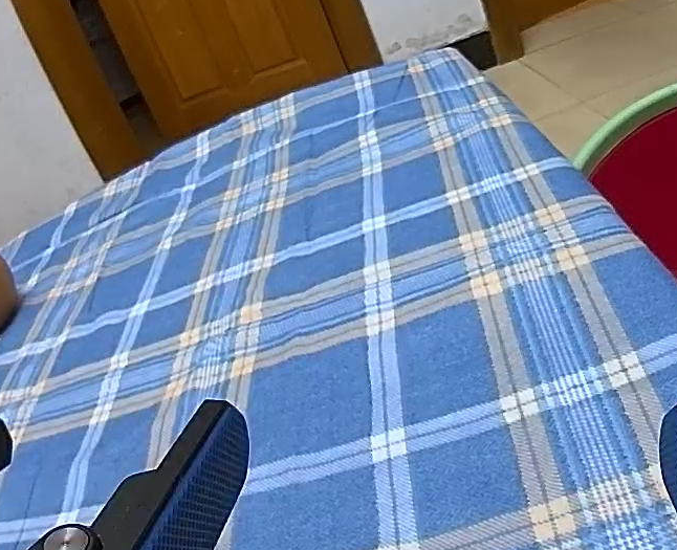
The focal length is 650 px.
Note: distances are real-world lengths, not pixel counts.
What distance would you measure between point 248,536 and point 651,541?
0.133 meters

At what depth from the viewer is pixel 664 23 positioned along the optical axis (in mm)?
1791

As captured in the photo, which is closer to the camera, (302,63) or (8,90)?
(8,90)

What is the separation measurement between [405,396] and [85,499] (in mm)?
152

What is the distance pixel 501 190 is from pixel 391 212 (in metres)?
0.062

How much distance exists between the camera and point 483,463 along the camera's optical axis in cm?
20.0

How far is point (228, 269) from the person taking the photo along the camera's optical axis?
1.220 ft

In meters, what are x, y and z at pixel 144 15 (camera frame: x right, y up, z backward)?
(-0.738, 0.916, -2.150)

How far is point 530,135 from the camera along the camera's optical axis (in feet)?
1.178

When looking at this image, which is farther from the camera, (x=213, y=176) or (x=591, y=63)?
(x=591, y=63)

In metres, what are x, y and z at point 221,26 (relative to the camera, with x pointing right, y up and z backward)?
(-0.432, 0.850, -2.127)

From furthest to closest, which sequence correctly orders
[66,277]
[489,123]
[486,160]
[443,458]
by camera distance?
[66,277]
[489,123]
[486,160]
[443,458]

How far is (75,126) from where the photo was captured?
6.332 feet

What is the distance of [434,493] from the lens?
7.81 inches

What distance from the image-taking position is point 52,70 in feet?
5.991

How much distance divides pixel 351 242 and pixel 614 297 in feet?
0.494

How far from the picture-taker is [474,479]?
196mm

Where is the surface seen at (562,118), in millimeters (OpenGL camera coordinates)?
(562, 398, -1543)

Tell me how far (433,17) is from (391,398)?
1.880 m

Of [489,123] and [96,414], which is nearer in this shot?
[96,414]

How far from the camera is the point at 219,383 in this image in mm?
289

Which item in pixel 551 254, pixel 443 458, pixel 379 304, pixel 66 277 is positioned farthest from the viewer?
pixel 66 277

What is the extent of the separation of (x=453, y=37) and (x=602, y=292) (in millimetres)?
1882
